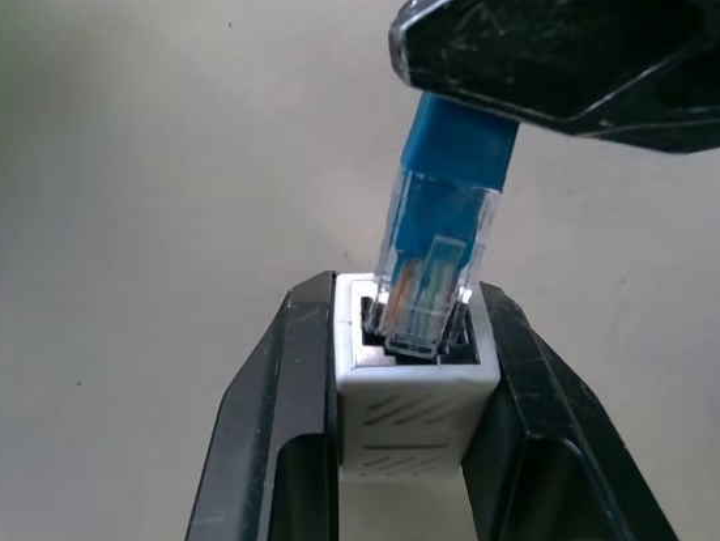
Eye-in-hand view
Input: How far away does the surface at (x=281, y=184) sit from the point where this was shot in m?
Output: The depth at the surface at (x=281, y=184) is 0.121 metres.
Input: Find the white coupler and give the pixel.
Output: (x=413, y=391)
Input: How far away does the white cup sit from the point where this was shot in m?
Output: I can't answer that: there isn't a white cup in the photo.
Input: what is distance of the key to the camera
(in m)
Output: I can't tell, because I don't see any key.
